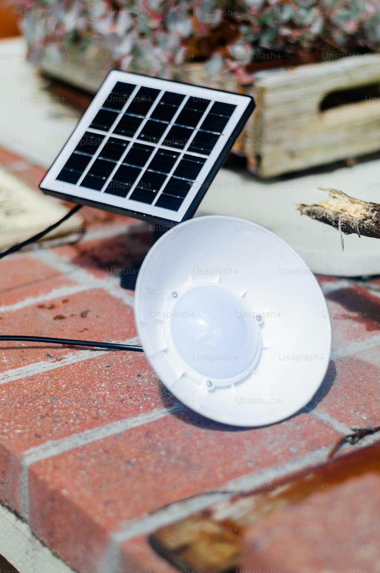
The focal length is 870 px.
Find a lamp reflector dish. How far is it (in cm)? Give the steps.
Pixel: (232, 321)
Endpoints: (171, 230), (294, 412)
Size in pixels = √((294 - 171)² + (412 - 230)²) = 220 px
Actual size ≈ 17.1 cm
Depth = focal length × actual size / size in pixels = 870 × 17.1 / 220 = 67.6 cm
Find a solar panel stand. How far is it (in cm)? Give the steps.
Pixel: (136, 266)
Endpoints: (122, 287), (162, 225)
Size in pixels = √((162 - 122)² + (287 - 225)²) = 74 px
Actual size ≈ 7.4 cm
Depth = focal length × actual size / size in pixels = 870 × 7.4 / 74 = 87.0 cm
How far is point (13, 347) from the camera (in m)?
0.767
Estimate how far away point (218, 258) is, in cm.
69.9
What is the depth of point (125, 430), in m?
0.673
